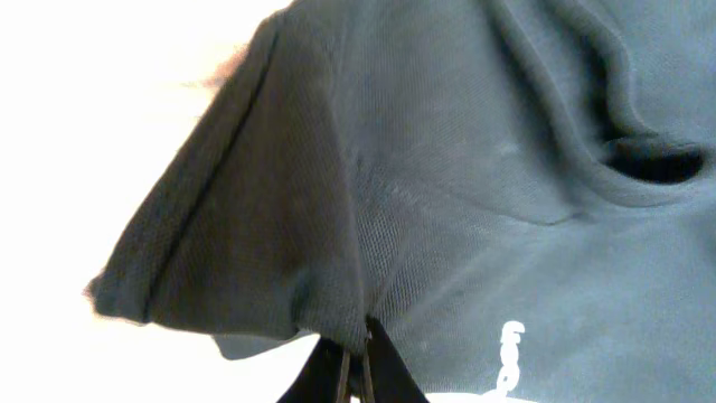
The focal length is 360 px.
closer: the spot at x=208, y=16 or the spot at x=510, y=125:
the spot at x=208, y=16
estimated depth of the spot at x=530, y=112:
167 millimeters
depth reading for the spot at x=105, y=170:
130 millimeters
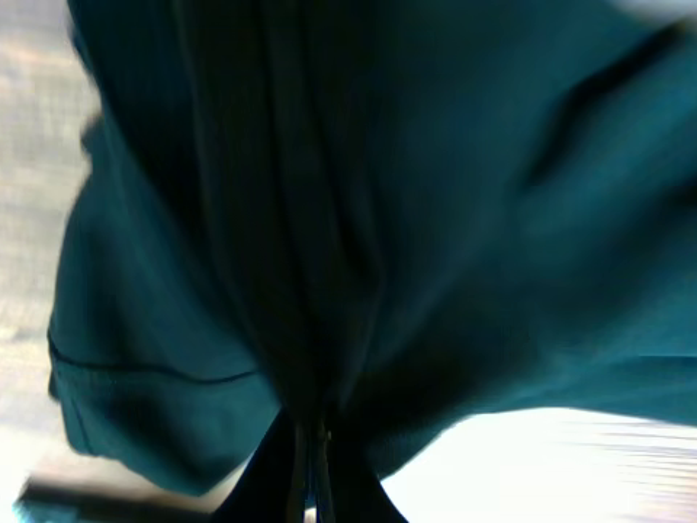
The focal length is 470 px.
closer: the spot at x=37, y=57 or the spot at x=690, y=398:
the spot at x=37, y=57
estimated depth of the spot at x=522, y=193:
186 millimeters
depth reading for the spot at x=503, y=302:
215 millimeters
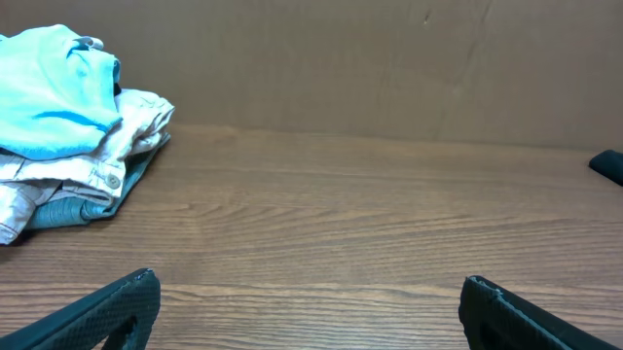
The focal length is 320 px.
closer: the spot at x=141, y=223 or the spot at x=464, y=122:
the spot at x=141, y=223
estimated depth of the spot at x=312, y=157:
530 millimeters
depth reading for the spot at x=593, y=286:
344 millimeters
